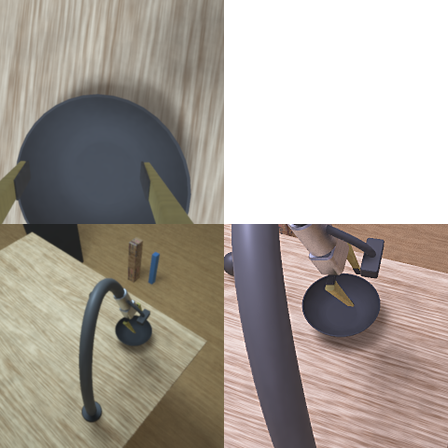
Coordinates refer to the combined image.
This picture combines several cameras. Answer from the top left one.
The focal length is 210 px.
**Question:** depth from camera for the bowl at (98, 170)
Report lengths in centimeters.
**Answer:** 26.8 centimeters

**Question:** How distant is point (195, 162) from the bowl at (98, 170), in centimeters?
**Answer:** 12.0 centimeters

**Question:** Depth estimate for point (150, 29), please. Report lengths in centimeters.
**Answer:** 26.1 centimeters

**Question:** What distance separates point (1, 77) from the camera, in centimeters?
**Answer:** 29.9 centimeters

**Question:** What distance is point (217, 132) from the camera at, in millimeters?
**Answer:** 246 millimeters

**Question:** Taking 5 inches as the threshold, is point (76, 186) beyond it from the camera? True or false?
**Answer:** true

